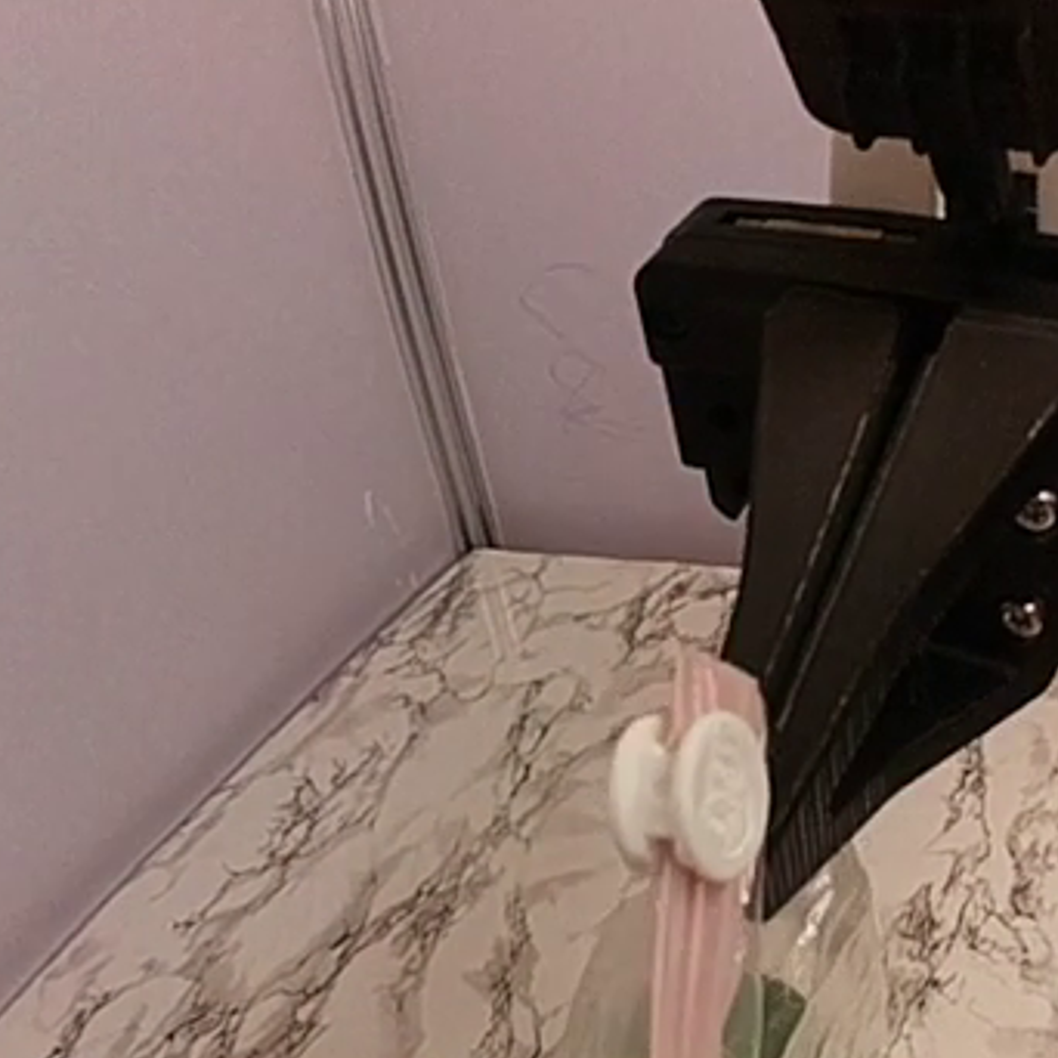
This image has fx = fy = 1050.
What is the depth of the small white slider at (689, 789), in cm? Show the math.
True size ≈ 1.2 cm
Endpoints: (689, 731), (689, 867)
Size in the image = 867 - 731 = 136 px
Distance from the camera = focal length · true size / size in the image = 1050 · 1.2 / 136 = 9.3 cm
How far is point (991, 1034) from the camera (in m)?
0.442
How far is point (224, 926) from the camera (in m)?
0.585
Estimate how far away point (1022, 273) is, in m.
0.132
